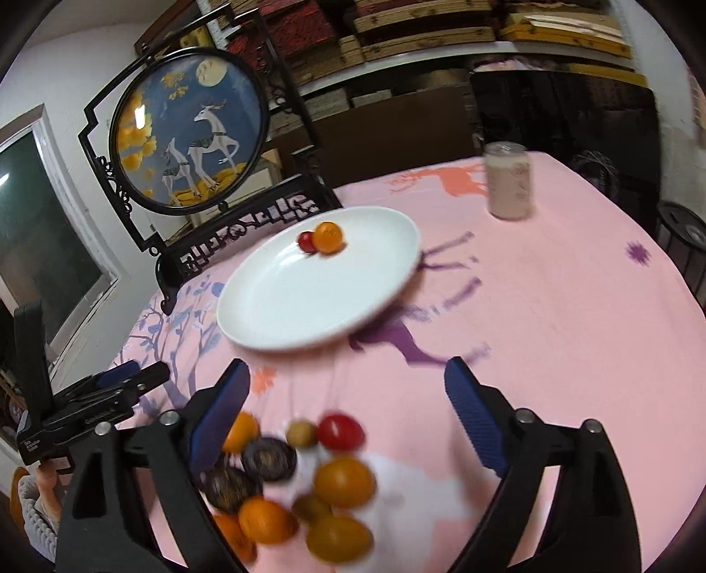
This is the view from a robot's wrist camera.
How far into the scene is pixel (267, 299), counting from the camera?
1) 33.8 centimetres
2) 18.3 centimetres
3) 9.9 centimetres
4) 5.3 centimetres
1
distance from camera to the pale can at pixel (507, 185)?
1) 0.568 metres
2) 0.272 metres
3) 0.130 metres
2
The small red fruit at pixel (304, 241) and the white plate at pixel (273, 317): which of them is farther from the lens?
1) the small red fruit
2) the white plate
1
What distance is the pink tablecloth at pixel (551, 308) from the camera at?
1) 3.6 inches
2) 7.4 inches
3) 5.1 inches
2
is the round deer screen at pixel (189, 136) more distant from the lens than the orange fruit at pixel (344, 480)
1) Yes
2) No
1
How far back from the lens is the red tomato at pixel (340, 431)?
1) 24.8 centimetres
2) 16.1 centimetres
2
